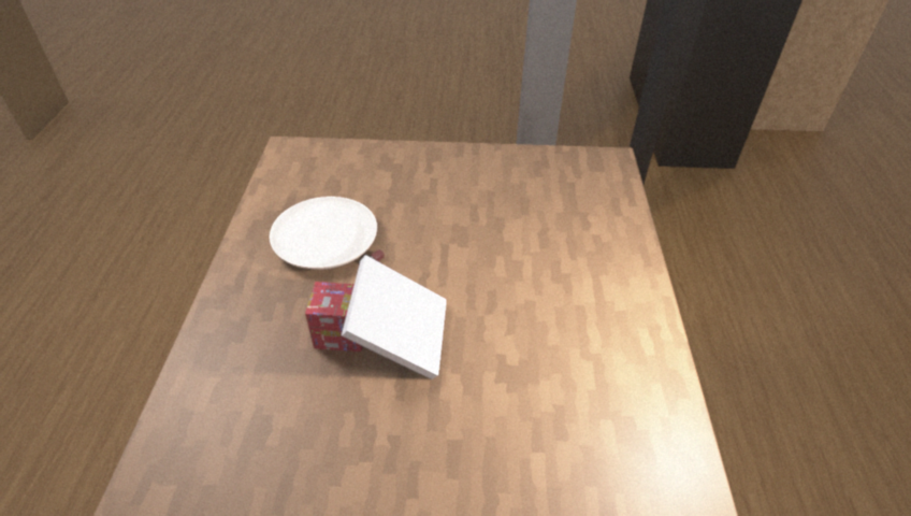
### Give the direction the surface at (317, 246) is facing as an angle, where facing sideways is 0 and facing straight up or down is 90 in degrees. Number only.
90

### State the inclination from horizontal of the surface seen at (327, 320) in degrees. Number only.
89

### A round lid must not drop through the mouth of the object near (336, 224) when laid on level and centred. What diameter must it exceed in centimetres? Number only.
18.7

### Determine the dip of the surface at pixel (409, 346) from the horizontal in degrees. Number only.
36

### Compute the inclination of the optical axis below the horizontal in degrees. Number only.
44

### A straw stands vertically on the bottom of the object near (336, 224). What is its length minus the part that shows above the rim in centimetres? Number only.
2.0

